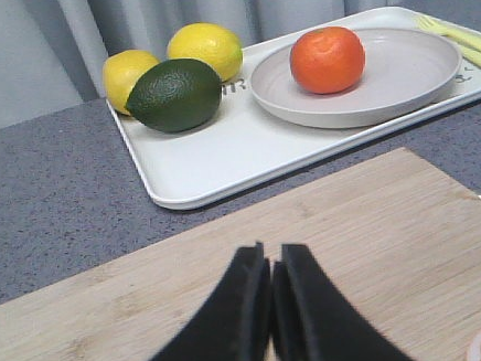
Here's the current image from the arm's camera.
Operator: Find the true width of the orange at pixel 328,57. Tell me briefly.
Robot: 6.9 centimeters
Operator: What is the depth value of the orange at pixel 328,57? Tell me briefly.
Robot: 48.7 centimeters, roughly.
